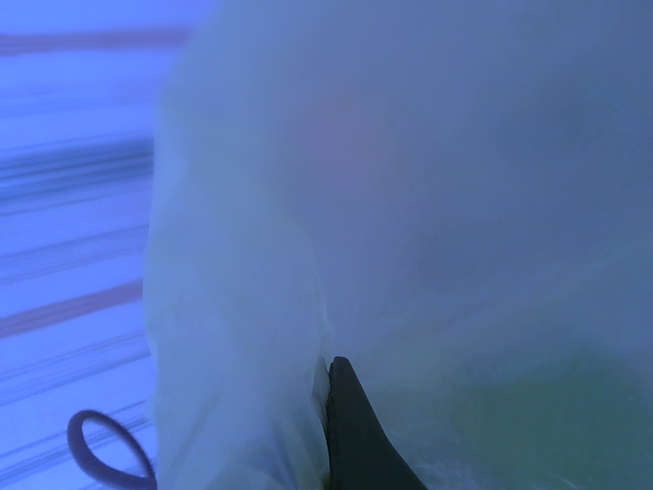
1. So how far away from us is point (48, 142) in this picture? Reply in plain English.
The depth is 0.677 m.
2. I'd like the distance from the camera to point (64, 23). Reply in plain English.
Maybe 0.479 m.
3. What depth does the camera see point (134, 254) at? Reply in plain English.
0.744 m from the camera.
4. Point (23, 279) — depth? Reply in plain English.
I'd estimate 0.677 m.
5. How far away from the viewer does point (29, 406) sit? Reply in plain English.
The camera is 0.640 m from point (29, 406).
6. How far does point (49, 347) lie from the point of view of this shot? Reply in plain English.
Roughly 0.667 m from the viewpoint.
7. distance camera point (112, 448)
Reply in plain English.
I'd say 0.668 m.
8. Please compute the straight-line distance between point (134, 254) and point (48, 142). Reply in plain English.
approx 0.235 m
